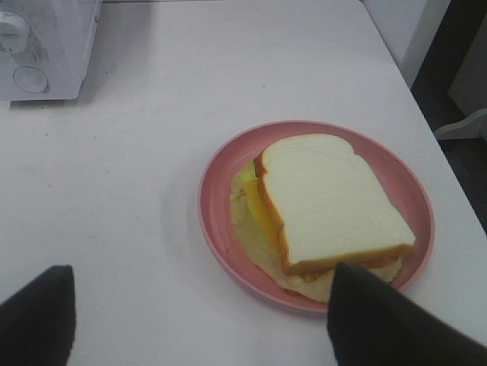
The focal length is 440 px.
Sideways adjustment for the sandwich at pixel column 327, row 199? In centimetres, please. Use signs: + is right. +10.9
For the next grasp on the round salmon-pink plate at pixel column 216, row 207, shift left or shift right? right
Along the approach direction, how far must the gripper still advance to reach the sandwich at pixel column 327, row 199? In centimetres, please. 23.9
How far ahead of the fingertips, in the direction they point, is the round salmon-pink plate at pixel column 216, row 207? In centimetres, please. 27.8
